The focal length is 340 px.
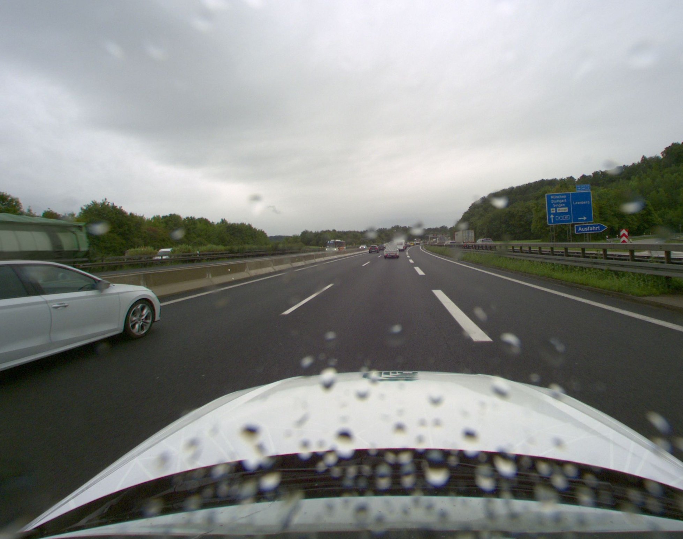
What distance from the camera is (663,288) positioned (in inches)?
305

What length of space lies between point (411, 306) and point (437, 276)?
7.78 m

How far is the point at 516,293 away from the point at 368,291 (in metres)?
4.65

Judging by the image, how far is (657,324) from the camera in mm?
5564

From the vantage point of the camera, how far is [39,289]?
4829 millimetres

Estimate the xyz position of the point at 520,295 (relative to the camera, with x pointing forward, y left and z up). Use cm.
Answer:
(924, -520, -77)

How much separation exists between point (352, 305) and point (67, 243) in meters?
16.7

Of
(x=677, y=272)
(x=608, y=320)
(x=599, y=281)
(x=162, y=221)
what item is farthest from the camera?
(x=162, y=221)

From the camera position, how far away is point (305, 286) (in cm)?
1337

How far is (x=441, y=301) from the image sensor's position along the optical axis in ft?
28.9

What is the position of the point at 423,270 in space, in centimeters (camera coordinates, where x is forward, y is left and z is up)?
(1956, -495, -5)

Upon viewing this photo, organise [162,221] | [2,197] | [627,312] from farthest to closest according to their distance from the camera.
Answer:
[162,221] > [2,197] > [627,312]

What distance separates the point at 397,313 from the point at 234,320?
137 inches

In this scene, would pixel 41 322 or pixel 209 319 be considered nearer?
pixel 41 322

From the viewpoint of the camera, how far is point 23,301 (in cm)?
477

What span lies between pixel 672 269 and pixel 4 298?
12408 millimetres

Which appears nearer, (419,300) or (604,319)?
(604,319)

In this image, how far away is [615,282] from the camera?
356 inches

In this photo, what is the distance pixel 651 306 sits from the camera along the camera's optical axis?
23.8 feet

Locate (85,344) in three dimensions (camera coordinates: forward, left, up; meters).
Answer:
(5.48, 3.59, -1.03)

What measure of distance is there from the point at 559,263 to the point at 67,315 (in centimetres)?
1507

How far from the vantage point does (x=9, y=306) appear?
4466 millimetres

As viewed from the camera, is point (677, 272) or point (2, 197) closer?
point (677, 272)
